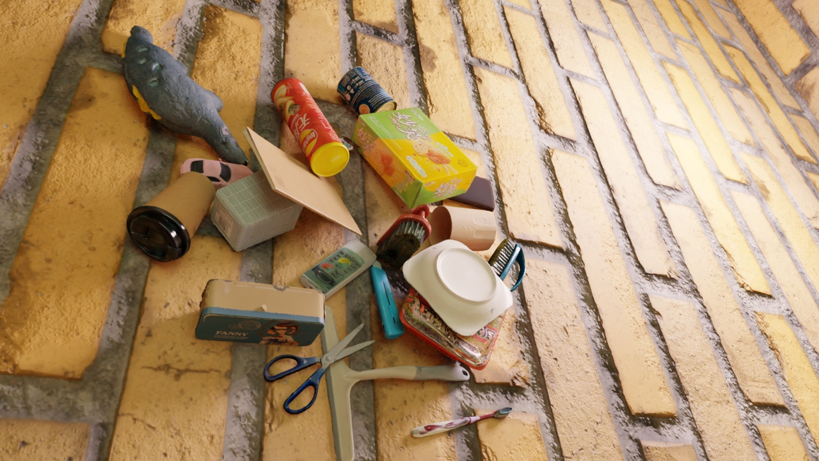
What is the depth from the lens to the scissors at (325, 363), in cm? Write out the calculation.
Edges: (271, 381), (362, 323)
Physical size parallel to the image plane ≈ 15.6 cm
Apparent size = √((362 - 271)² + (381 - 323)²) = 108 px
Focal length ≈ 590 px
Depth = focal length × physical size / apparent size = 590 × 15.6 / 108 = 85.2 cm
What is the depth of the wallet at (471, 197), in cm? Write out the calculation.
Edges: (451, 197), (493, 210)
Physical size parallel to the image plane ≈ 9.2 cm
Apparent size = √((493 - 451)² + (210 - 197)²) = 44 px
Depth = focal length × physical size / apparent size = 590 × 9.2 / 44 = 123.4 cm
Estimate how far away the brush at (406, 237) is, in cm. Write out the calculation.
Edges: (428, 206), (378, 261)
Physical size parallel to the image plane ≈ 12.7 cm
Apparent size = √((428 - 378)² + (261 - 206)²) = 74 px
Depth = focal length × physical size / apparent size = 590 × 12.7 / 74 = 101.3 cm
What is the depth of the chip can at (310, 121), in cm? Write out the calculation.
Edges: (277, 83), (339, 172)
Physical size parallel to the image plane ≈ 19.9 cm
Apparent size = √((339 - 277)² + (172 - 83)²) = 108 px
Depth = focal length × physical size / apparent size = 590 × 19.9 / 108 = 108.7 cm
